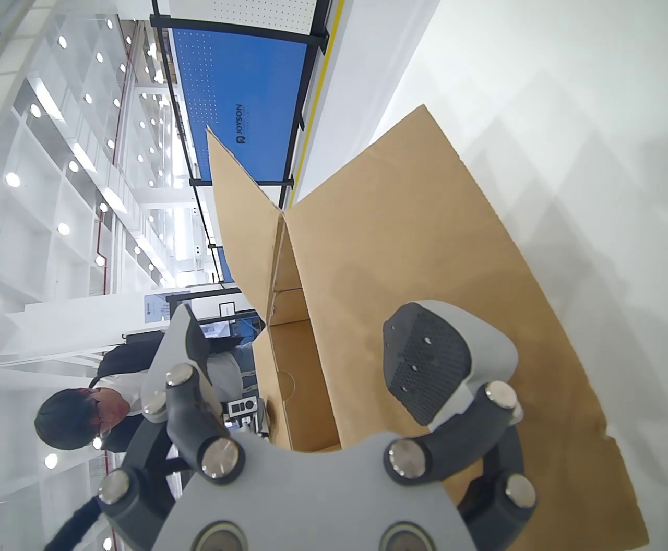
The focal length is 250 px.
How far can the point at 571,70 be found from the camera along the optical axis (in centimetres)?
12.9

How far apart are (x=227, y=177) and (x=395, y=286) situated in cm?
20.8

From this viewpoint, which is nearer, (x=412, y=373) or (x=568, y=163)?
(x=412, y=373)

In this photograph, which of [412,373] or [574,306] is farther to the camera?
[574,306]

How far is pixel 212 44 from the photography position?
4.992 ft

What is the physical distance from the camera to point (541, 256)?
0.557 feet

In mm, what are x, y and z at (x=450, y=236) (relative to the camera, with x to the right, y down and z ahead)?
(63, -23, 127)

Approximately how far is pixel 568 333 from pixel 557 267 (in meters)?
0.04

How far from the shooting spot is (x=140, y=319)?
367.9 centimetres

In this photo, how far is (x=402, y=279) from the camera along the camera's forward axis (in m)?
0.14

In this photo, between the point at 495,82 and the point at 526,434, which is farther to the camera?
the point at 495,82

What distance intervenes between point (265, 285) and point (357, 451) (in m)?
0.30

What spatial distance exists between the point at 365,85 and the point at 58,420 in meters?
2.10

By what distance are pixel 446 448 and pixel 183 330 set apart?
0.10 meters

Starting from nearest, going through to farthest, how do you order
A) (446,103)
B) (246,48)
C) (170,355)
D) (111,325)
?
(170,355)
(446,103)
(246,48)
(111,325)

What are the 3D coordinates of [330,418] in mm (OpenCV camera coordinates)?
(7, 224, 417)

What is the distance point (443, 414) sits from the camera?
3.16 inches

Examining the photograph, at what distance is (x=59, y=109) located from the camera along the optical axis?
133.66 inches

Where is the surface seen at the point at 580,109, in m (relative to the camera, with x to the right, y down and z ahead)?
(0.150, -0.102, 0.130)

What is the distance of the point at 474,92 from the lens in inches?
7.47

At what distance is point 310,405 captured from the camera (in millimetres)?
420

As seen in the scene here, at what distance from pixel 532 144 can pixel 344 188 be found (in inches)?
5.24

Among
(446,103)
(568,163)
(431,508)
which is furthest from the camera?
(446,103)
